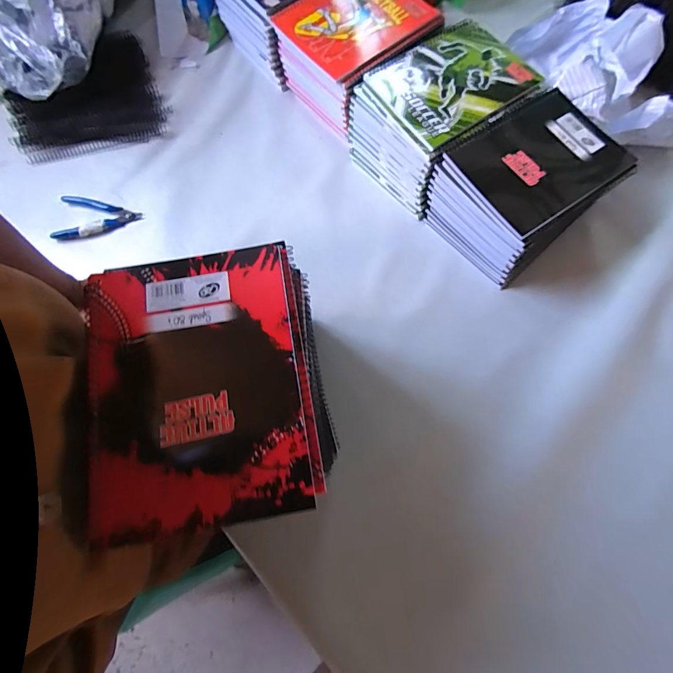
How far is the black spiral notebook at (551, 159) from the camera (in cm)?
47.4
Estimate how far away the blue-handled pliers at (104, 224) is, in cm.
55.7
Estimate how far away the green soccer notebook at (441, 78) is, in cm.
50.5
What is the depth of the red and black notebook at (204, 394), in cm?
27.1
